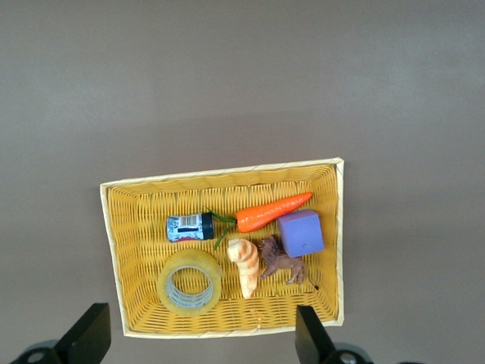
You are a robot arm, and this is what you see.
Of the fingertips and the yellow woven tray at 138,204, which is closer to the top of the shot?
the yellow woven tray at 138,204
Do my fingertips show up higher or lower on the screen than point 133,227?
lower
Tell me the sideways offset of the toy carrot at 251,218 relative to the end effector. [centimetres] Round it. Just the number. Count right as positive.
6
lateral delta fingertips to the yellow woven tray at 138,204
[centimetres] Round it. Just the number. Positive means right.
-14
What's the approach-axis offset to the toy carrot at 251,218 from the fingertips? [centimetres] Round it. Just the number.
37
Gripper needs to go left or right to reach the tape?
left
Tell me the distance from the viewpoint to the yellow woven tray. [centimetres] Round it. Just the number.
56
